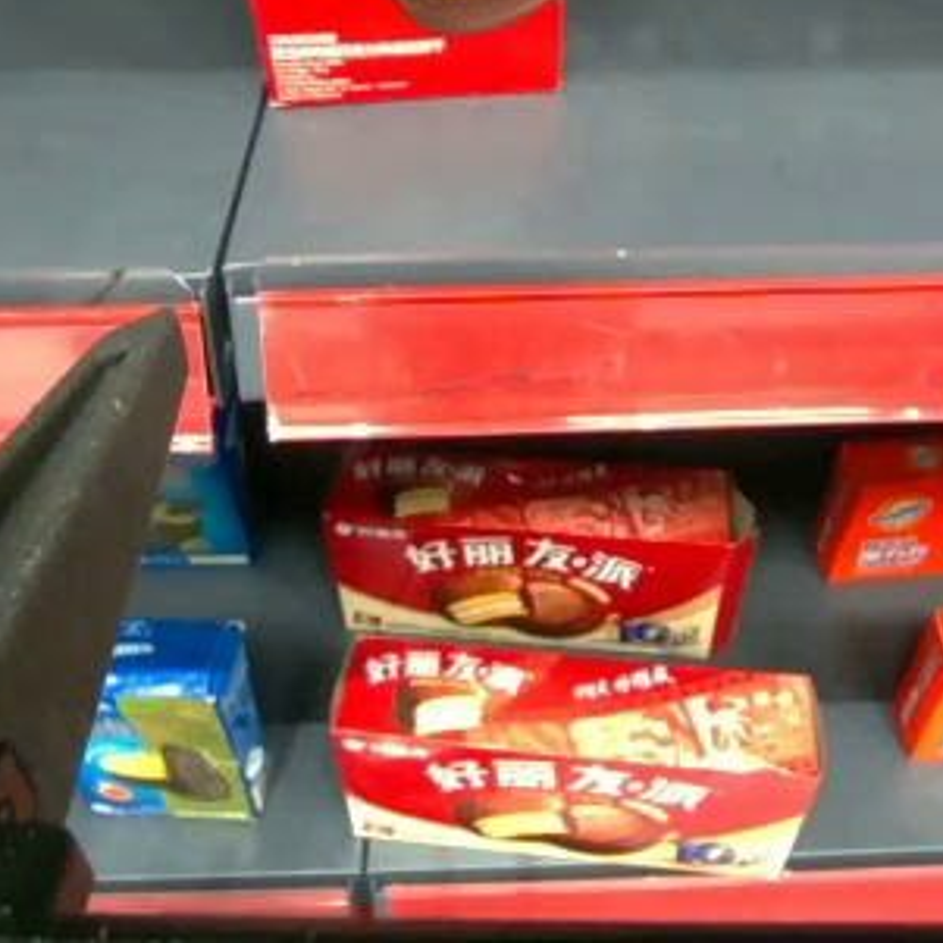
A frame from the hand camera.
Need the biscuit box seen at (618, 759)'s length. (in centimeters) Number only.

21.8

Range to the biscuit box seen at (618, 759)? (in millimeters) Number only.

463

